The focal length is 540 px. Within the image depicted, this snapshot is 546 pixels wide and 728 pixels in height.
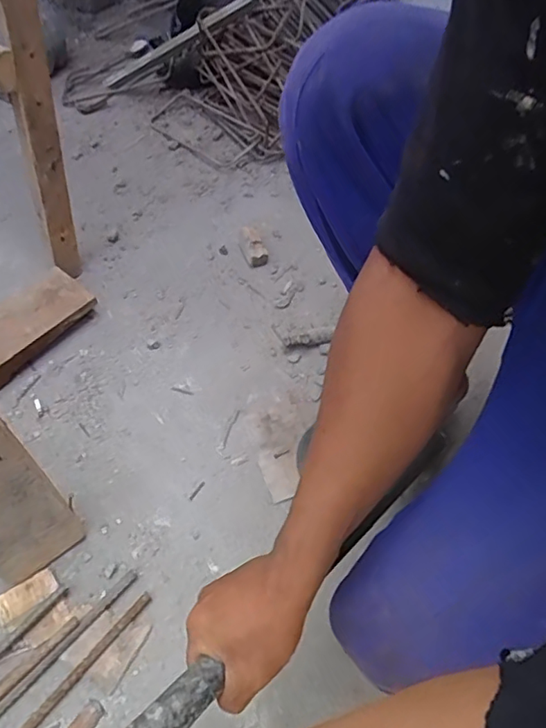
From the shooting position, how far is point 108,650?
635mm

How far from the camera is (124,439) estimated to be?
808 millimetres

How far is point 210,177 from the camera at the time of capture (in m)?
1.190

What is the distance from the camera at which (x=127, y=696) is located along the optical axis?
61.5cm

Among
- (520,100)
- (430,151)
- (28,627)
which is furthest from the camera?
(28,627)

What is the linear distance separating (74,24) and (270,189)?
1.081 m

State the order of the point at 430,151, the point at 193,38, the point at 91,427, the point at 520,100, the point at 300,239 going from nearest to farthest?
the point at 520,100 < the point at 430,151 < the point at 91,427 < the point at 300,239 < the point at 193,38

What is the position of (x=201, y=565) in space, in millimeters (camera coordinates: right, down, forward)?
(-93, 260, 700)

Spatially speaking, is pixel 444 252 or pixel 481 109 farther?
pixel 444 252

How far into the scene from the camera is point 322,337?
89.1 centimetres

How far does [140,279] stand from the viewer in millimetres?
1008

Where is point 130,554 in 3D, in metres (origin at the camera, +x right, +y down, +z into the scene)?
(-0.186, 0.249, 0.708)

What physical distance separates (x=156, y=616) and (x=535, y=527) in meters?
0.460

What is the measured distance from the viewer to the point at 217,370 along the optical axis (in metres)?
0.882

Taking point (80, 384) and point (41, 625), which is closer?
point (41, 625)

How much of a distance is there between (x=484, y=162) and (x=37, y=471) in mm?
524

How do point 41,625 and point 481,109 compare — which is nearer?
point 481,109

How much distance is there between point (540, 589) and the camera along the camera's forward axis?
41.1cm

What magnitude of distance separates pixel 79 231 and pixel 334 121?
806mm

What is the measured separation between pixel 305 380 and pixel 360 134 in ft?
1.691

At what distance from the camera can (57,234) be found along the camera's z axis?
942mm

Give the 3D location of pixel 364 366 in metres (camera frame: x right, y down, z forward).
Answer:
(0.060, 0.002, 0.356)

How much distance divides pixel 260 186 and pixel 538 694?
1.075 metres
